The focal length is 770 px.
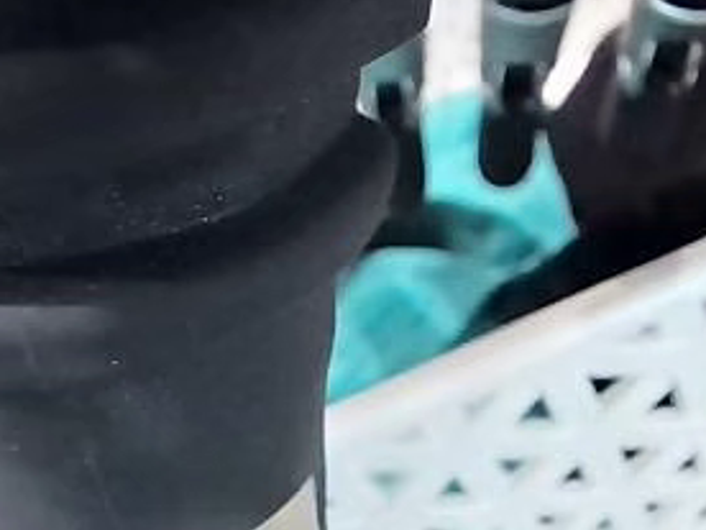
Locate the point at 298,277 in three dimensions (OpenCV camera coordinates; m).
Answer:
(-0.004, 0.001, 0.059)

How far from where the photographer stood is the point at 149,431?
0.06 metres

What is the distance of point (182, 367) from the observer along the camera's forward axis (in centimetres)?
5.8

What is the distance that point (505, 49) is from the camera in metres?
0.16

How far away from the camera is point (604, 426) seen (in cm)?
11.4

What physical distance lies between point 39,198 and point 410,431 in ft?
0.23

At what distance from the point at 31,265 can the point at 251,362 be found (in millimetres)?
17

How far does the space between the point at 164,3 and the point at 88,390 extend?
0.03 metres

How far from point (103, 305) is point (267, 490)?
0.077 ft

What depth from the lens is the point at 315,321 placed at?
0.209 ft

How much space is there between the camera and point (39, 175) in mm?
50

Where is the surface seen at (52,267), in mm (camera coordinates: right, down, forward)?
(-21, 0, 55)

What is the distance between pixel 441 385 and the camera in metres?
0.11

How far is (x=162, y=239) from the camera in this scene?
2.20 inches

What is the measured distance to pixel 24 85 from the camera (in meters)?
0.05

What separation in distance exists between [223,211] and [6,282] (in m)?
0.01

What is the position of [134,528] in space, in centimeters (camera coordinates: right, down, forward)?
(-1.8, 2.2, 6.6)
